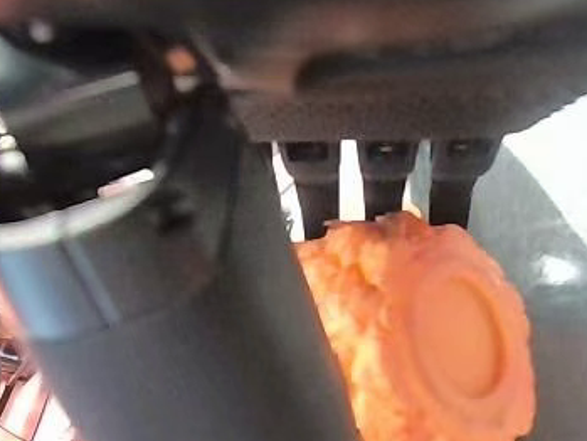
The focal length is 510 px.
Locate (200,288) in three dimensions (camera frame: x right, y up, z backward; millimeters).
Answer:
(-9, -7, -49)

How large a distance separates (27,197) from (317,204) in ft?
0.31

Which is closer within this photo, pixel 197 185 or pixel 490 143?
pixel 197 185

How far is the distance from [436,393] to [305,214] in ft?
0.22

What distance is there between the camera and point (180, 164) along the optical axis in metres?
0.05

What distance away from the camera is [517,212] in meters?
0.20

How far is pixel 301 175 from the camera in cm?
13.7

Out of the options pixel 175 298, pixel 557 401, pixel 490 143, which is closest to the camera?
pixel 175 298

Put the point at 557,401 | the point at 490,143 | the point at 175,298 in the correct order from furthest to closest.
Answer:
the point at 557,401
the point at 490,143
the point at 175,298

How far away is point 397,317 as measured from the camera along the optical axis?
0.341 feet

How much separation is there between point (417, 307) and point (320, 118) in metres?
0.05

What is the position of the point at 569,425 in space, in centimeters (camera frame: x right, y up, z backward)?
(8.3, -6.1, -13.9)

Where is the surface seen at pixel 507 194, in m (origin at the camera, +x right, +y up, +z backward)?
(0.093, 0.011, -0.215)

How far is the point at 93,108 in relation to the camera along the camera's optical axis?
0.05 m

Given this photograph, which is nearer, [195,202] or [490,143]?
[195,202]

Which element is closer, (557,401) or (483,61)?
(483,61)

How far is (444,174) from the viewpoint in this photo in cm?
12.3

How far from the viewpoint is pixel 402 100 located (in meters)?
0.06

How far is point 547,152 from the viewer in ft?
0.68

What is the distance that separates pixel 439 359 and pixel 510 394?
0.02 metres

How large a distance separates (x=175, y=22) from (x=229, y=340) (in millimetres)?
30

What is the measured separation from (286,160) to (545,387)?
109mm

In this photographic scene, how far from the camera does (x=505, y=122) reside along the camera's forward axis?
7.0 centimetres
